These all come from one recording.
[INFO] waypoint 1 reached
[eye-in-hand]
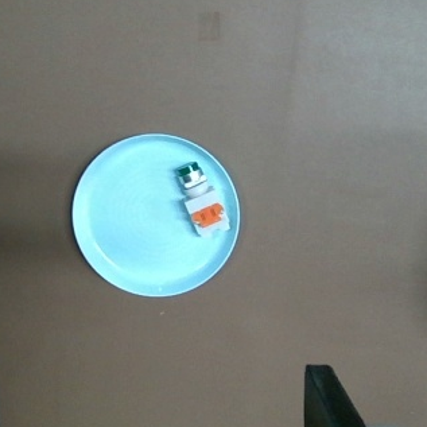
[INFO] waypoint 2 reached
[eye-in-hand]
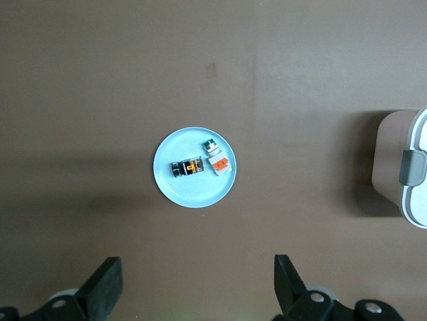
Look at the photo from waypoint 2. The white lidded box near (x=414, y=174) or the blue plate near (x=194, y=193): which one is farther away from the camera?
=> blue plate
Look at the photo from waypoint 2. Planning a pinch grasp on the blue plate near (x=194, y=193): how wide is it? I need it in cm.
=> 18.7
